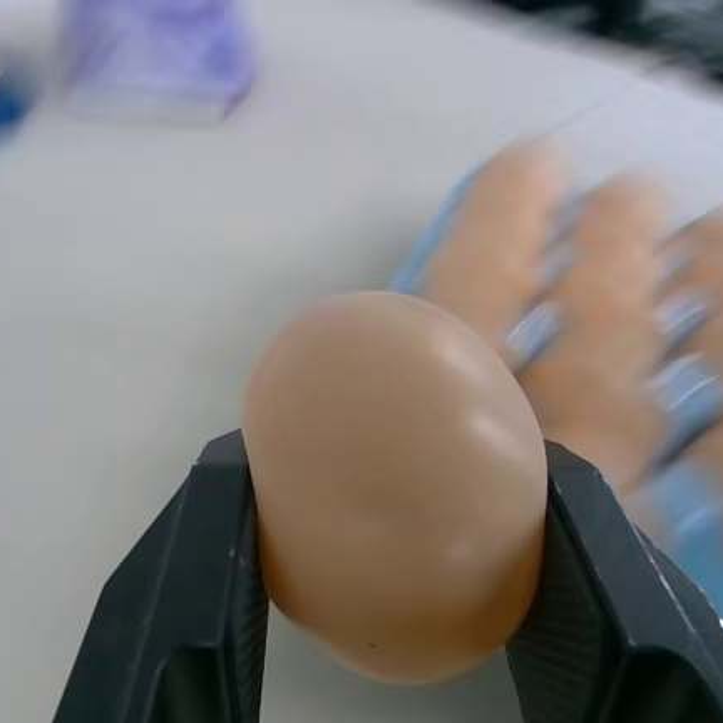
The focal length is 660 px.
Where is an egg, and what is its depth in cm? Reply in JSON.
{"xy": [392, 435], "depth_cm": 7.1}
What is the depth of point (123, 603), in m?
0.064
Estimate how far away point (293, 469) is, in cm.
7.3
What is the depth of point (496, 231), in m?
0.219
